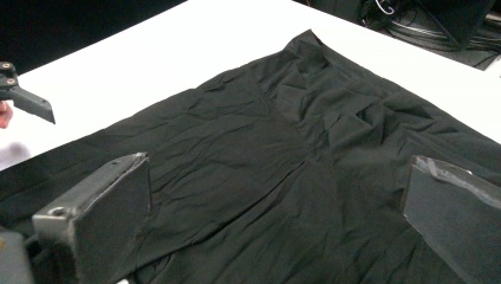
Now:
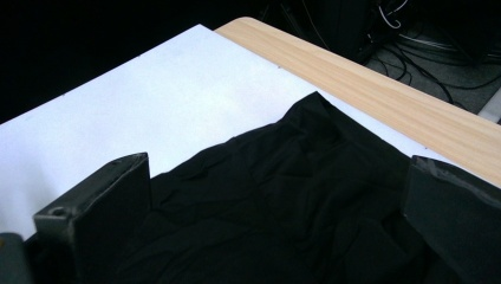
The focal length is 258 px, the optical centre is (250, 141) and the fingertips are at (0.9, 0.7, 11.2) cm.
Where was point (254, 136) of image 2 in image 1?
[262, 59]
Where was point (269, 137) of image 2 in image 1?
[274, 60]
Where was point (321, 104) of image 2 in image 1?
[315, 39]
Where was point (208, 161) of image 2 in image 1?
[226, 77]
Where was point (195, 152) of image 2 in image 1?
[215, 74]
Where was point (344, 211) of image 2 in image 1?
[329, 106]
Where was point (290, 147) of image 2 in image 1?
[289, 67]
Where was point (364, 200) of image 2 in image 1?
[344, 100]
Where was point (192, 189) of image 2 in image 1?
[214, 97]
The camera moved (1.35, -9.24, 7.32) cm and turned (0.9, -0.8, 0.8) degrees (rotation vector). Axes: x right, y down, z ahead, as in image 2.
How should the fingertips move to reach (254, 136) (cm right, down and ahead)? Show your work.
In image 1: (262, 59)
Lens distortion: small
Corrected for the turn = (262, 59) rotated by (-0.9, 0.8, -0.8) degrees = (264, 63)
Disparity in y = 63 − 136 = -73 px
Pixels from centre = 63 − 141 = -78 px
Depth = (focal length × move down − pixels from centre × move ahead) / disparity = (258 × (-9.24) − (-78) × 7.32) / (-73) = (-2383.92 − (-570.96)) / (-73) = -1812.96 / (-73) = 24.8 cm
Right of the camera = (x − centre x) × depth / focal length = (254 − 250) × 24.8 / 258 = 0.4 cm
Down from the camera = (y − centre y) × depth / focal length = (136 − 141) × 24.8 / 258 = -0.5 cm
Offset = (right, down, depth) − fingertips = (0.4, -0.5, 24.8) − (0.9, 0.7, 11.2) = (-0.5, -1.2, 13.6) cm
Would the fingertips close on that exact spot? no
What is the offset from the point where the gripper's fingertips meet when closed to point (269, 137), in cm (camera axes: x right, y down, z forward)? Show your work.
In image 1: (274, 60)
Lens distortion: small
Corrected for the turn = (274, 60) rotated by (-0.9, 0.8, -0.8) degrees = (276, 64)
Disparity in y = 64 − 137 = -73 px
Pixels from centre = 64 − 141 = -77 px
Depth = (focal length × move down − pixels from centre × move ahead) / disparity = (258 × (-9.24) − (-77) × 7.32) / (-73) = (-2383.92 − (-563.64)) / (-73) = -1820.28 / (-73) = 24.9 cm
Right of the camera = (x − centre x) × depth / focal length = (269 − 250) × 24.9 / 258 = 1.8 cm
Down from the camera = (y − centre y) × depth / focal length = (137 − 141) × 24.9 / 258 = -0.4 cm
Offset = (right, down, depth) − fingertips = (1.8, -0.4, 24.9) − (0.9, 0.7, 11.2) = (0.9, -1.1, 13.7) cm
Would the fingertips close on that exact spot? no
